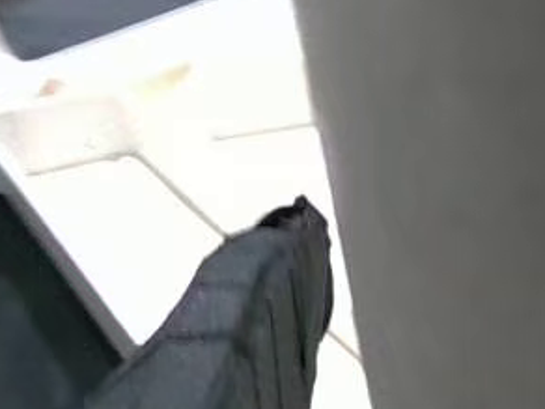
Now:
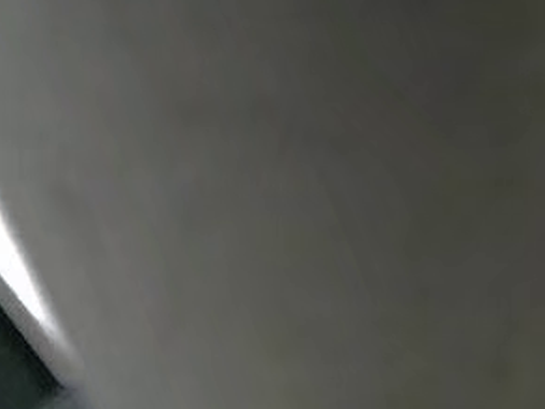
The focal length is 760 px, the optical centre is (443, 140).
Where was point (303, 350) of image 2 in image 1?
out of view
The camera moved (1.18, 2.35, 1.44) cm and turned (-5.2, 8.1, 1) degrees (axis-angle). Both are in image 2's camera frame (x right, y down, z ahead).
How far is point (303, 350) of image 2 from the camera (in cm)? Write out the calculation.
Same point in image 1: out of view, so can't triangulate
Depth ≈ 5.4 cm
